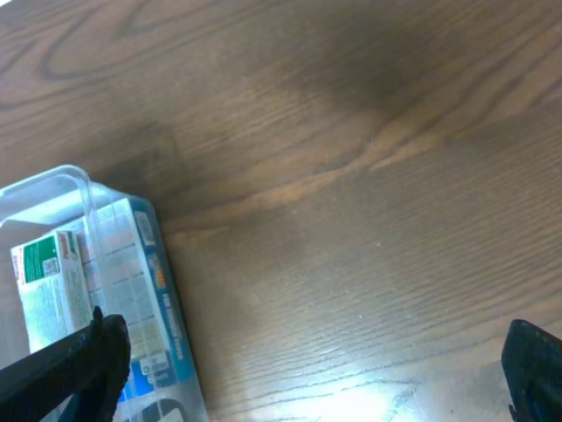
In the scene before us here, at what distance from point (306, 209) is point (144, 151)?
177 mm

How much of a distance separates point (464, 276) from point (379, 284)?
6.9 cm

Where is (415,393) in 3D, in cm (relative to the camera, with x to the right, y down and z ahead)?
(10.9, 14.8, 30.0)

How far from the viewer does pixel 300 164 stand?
347mm

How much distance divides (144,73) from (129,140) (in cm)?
7.1

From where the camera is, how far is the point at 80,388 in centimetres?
8.1

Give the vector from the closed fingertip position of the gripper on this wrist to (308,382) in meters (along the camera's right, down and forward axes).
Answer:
(0.016, 0.113, 0.230)

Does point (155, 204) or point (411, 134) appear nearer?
point (411, 134)

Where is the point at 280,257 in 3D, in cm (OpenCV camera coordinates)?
(0.0, 4.1, 34.3)

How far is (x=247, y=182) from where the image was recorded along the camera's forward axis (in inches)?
14.16

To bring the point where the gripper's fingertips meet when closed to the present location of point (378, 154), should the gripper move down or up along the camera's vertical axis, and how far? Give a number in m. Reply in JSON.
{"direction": "up", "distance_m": 0.084}

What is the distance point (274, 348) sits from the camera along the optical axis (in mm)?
336

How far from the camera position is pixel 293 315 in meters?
0.334

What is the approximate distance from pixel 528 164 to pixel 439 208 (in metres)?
0.079

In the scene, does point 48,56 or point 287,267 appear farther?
point 48,56

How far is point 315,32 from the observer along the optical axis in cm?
35.7

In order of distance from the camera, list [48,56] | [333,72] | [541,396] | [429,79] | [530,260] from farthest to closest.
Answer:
[48,56] > [333,72] > [429,79] > [530,260] > [541,396]

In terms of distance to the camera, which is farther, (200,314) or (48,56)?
(48,56)

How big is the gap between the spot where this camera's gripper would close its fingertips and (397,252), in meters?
0.239

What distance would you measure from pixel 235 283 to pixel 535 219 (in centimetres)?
26.1

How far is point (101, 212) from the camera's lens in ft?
1.168

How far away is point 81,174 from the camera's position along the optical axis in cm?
30.2

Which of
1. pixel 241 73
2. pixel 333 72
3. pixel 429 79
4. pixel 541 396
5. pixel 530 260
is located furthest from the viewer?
pixel 241 73

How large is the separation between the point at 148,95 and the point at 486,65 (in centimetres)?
32.5

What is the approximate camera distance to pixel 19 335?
33.8 centimetres

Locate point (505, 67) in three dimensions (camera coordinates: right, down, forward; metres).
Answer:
(0.191, -0.123, 0.306)

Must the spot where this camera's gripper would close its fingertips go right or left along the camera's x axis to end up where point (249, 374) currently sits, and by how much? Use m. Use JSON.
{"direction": "left", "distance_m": 0.035}
